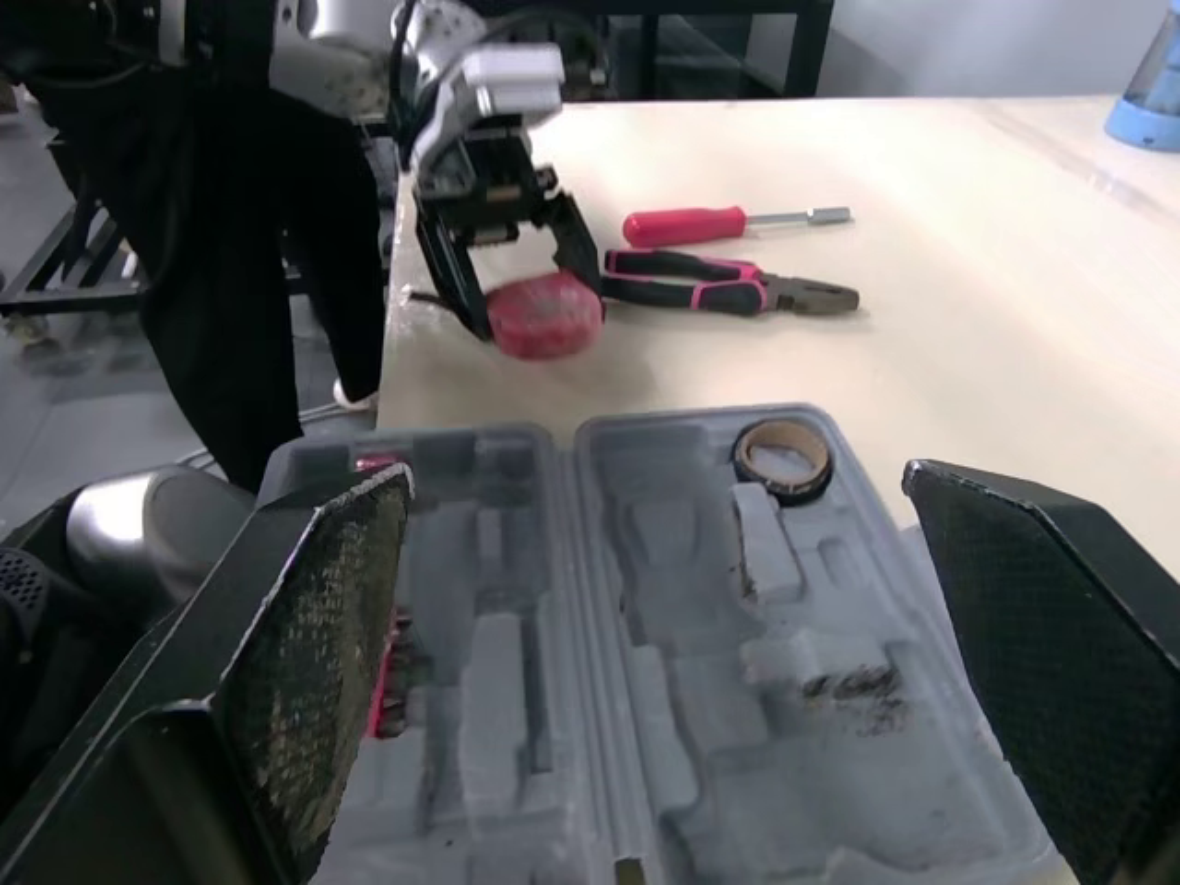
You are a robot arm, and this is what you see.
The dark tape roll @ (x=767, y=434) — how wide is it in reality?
Best guess: 4.2 centimeters.
